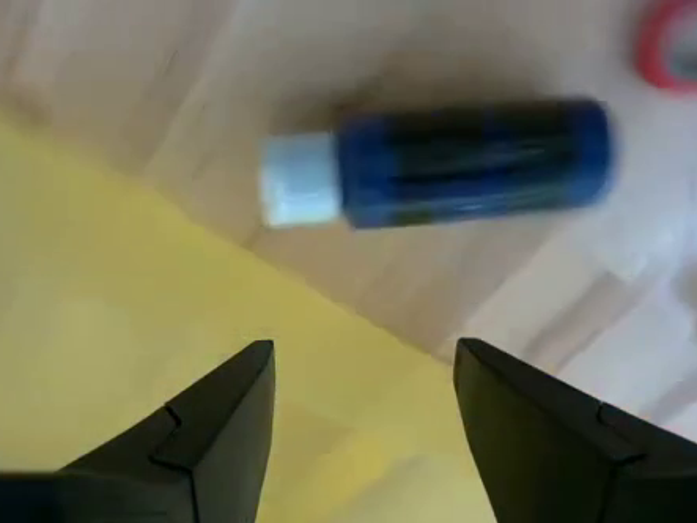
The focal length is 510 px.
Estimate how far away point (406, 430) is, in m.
0.242
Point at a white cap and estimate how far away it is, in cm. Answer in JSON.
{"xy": [301, 180], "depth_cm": 14.4}
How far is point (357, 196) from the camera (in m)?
0.144
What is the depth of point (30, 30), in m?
0.144
